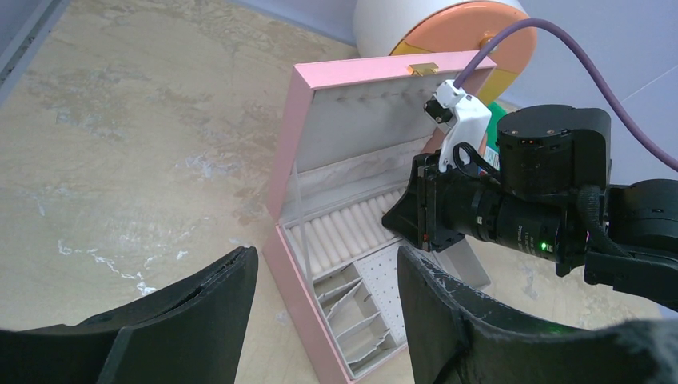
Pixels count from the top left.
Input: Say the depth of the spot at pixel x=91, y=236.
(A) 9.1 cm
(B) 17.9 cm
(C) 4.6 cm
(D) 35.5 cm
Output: (D)
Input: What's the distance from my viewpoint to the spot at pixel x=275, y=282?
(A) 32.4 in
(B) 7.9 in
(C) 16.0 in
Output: (C)
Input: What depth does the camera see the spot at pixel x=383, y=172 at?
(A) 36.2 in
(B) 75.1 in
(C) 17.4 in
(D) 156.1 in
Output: (C)
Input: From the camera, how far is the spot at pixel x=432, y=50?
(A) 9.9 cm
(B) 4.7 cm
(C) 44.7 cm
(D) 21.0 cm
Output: (C)
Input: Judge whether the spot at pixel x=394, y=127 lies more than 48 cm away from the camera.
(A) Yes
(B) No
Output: (B)
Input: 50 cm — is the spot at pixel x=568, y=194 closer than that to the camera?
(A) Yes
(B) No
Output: (A)
